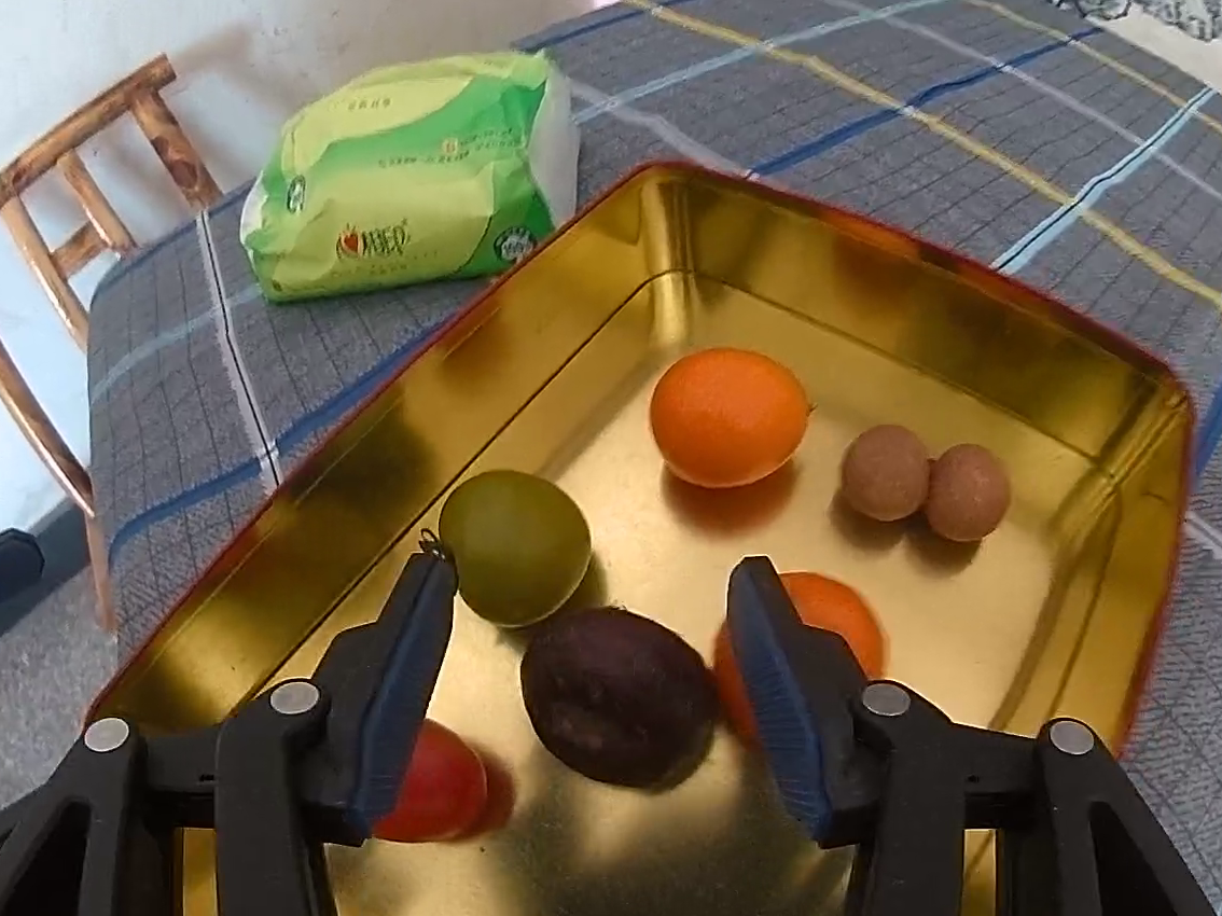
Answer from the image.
width of the orange at (730, 412), in mm?
Just about 40 mm.
depth from camera for the red fruit at (442, 796)
I need it in mm.
Estimated at 120 mm.
How far would I have to move to get from the red fruit at (442, 796) to the dark brown fruit at (615, 694) in a straight line, in mm?
Looks like 44 mm.
